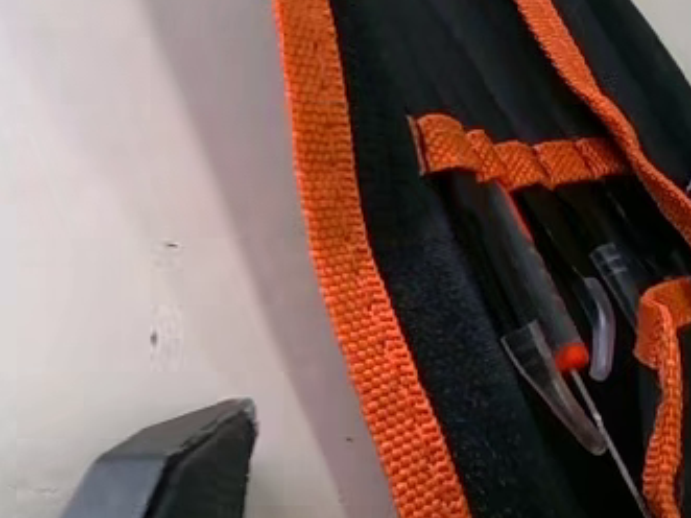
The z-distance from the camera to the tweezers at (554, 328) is 137mm.
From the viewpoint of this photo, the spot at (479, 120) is 161mm away.
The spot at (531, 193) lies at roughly 160mm from the camera.
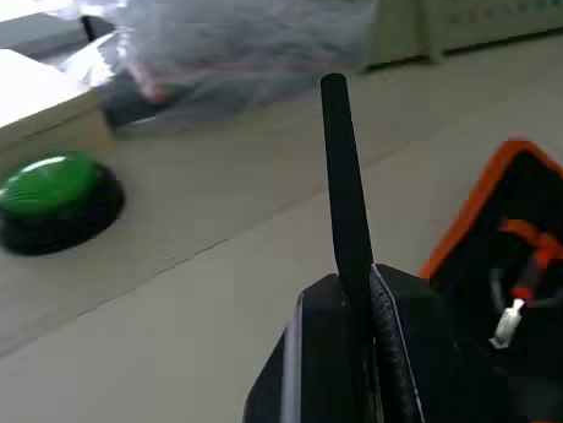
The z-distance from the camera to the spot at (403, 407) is 61mm.
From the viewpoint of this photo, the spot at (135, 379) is 215mm away.
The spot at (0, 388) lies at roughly 222mm from the camera.
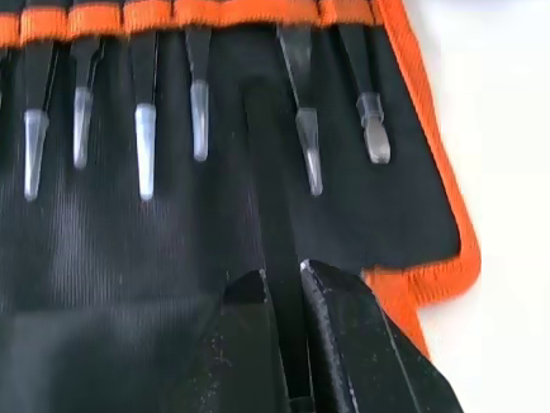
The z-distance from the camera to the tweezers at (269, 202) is 120mm.
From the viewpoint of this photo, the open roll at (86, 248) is 120mm away.
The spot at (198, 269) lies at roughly 121mm from the camera.
